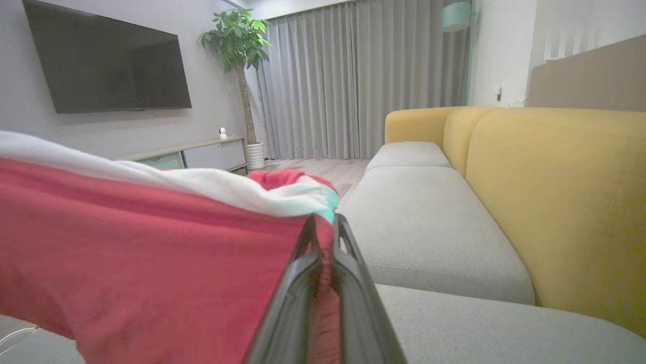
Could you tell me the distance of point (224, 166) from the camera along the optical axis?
2827mm

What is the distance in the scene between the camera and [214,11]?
3.033m

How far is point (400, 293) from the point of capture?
49.8 centimetres

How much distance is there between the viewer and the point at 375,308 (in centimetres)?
6.3

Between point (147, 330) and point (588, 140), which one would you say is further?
point (588, 140)

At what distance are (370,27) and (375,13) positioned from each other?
6.52 inches

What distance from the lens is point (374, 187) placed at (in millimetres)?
1167

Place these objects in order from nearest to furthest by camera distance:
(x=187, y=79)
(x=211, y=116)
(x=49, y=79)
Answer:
1. (x=49, y=79)
2. (x=187, y=79)
3. (x=211, y=116)

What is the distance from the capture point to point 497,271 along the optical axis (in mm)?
580

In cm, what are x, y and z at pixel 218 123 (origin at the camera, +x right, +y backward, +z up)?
(-138.0, -324.9, 103.5)

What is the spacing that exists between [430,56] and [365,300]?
3917 mm

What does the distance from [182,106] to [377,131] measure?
2.546m

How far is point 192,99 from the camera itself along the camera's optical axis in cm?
283.5

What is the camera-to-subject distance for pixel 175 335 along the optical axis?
129 mm

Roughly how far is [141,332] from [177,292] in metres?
0.034

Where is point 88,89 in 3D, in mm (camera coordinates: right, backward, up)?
(-1789, -1806, 857)

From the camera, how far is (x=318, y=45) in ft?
11.682

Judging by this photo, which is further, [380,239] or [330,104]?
[330,104]

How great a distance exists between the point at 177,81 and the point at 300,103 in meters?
1.835

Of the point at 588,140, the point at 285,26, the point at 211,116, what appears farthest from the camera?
the point at 285,26

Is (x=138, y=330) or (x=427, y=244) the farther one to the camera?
(x=427, y=244)

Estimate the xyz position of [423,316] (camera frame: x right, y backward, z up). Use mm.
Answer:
(173, -424, -196)

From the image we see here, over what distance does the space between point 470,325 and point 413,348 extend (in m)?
0.114
